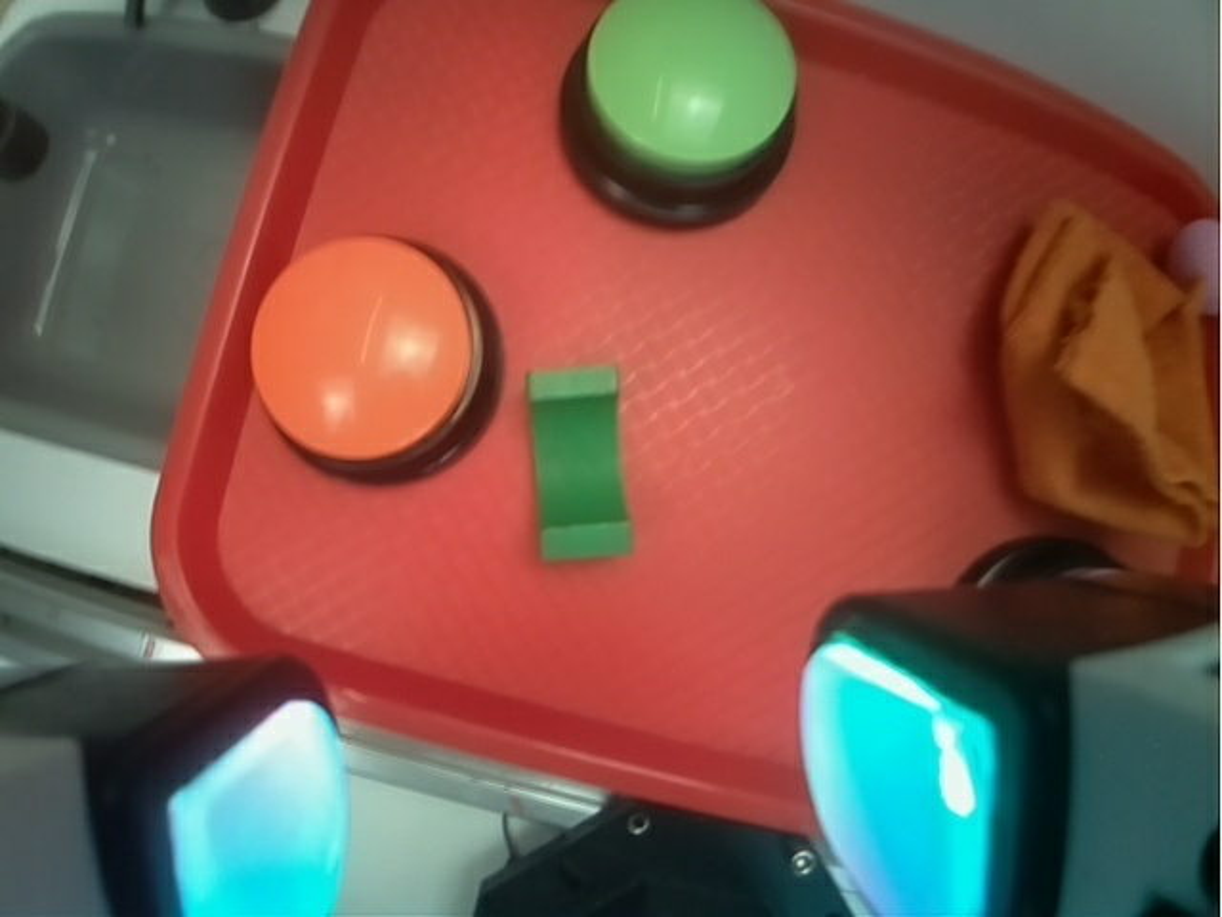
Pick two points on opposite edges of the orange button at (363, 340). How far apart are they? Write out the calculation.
Physical size: about 7.4 cm
Edge pixels: (363, 237), (363, 461)
Size in the image = 461 - 237 = 224 px
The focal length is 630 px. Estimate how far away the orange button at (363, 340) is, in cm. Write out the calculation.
Depth = focal length * physical size / size in the image = 630 * 7.4 / 224 = 20.8 cm
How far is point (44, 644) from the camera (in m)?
0.228
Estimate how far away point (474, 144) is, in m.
0.237
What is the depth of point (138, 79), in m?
0.257
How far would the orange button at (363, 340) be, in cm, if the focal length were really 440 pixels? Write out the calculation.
Depth = focal length * physical size / size in the image = 440 * 7.4 / 224 = 14.5 cm
